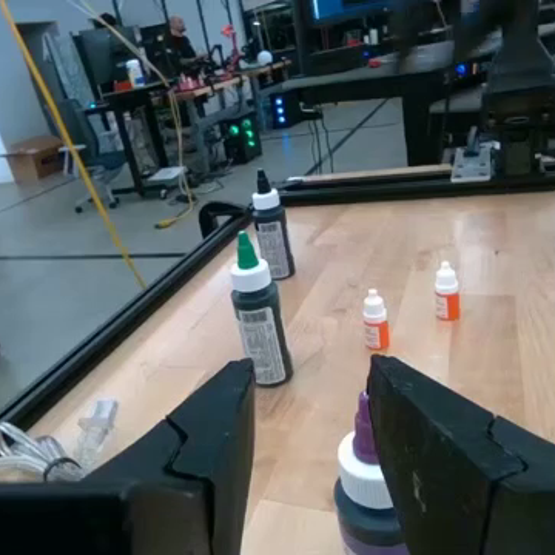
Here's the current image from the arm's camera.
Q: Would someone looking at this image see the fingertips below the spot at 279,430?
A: No.
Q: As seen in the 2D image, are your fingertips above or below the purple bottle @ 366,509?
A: Above.
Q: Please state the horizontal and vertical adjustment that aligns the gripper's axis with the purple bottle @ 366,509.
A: 1.4 in right and 4.4 in down.
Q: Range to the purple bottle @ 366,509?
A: Around 8.5 in.
